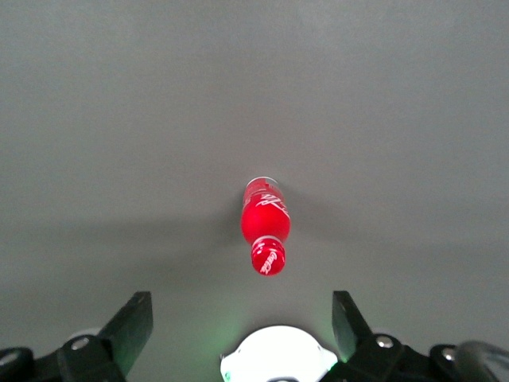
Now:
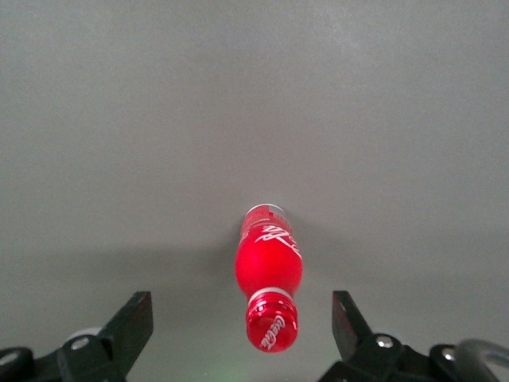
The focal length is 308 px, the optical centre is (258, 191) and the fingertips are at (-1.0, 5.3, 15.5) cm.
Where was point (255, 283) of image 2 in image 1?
[256, 233]
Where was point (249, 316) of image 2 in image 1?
[253, 253]
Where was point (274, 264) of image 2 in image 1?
[270, 221]
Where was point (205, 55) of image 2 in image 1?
[212, 55]
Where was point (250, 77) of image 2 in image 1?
[250, 73]
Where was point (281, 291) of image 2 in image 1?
[274, 238]
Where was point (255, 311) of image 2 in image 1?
[257, 249]
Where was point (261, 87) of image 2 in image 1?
[259, 82]
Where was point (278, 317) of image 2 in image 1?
[272, 253]
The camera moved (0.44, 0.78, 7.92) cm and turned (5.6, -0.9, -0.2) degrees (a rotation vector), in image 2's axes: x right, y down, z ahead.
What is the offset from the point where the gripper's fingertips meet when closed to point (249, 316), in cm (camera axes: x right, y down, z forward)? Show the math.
Match in image 1: (253, 253)
Lens distortion: small
Corrected for the turn = (253, 253) rotated by (-5.6, 0.9, 0.2) degrees = (258, 285)
Shift in y = 285 − 316 = -31 px
Pixels from centre = 285 − 191 = 94 px
Depth = (focal length × move down − pixels from centre × move ahead) ÷ shift = (308 × 0.78 − 94 × 7.92) ÷ (-31) = (240.24 − 744.48) ÷ (-31) = -504.24 ÷ (-31) = 16.3 cm
Right of the camera = (x − centre x) × depth ÷ focal length = (249 − 258) × 16.3 ÷ 308 = -0.5 cm
Down from the camera = (y − centre y) × depth ÷ focal length = (316 − 191) × 16.3 ÷ 308 = 6.6 cm
Offset = (right, down, depth) − fingertips = (-0.5, 6.6, 16.3) − (-1.0, 5.3, 15.5) = (0.5, 1.3, 0.8) cm
Would the fingertips close on that exact spot? maybe
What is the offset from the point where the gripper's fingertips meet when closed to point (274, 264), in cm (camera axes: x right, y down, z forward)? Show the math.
Match in image 1: (270, 221)
Lens distortion: small
Corrected for the turn = (270, 221) rotated by (-5.6, 0.9, 0.2) degrees = (275, 252)
Shift in y = 252 − 264 = -12 px
Pixels from centre = 252 − 191 = 61 px
Depth = (focal length × move down − pixels from centre × move ahead) ÷ shift = (308 × 0.78 − 61 × 7.92) ÷ (-12) = (240.24 − 483.12) ÷ (-12) = -242.88 ÷ (-12) = 20.2 cm
Right of the camera = (x − centre x) × depth ÷ focal length = (274 − 258) × 20.2 ÷ 308 = 1.0 cm
Down from the camera = (y − centre y) × depth ÷ focal length = (264 − 191) × 20.2 ÷ 308 = 4.8 cm
Offset = (right, down, depth) − fingertips = (1.0, 4.8, 20.2) − (-1.0, 5.3, 15.5) = (2.0, -0.5, 4.7) cm
Would the fingertips close on that exact spot? no
